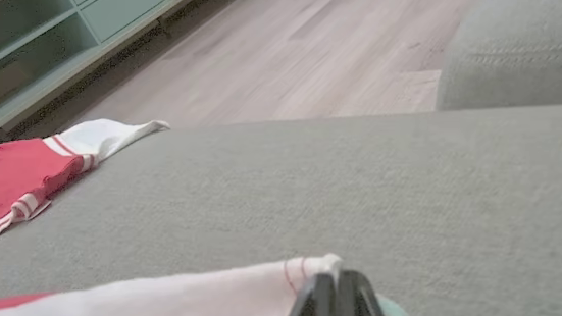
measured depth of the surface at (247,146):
0.396 m
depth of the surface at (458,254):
0.196 m
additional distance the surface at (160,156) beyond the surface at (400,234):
0.235 m
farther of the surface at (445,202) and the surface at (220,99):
the surface at (220,99)
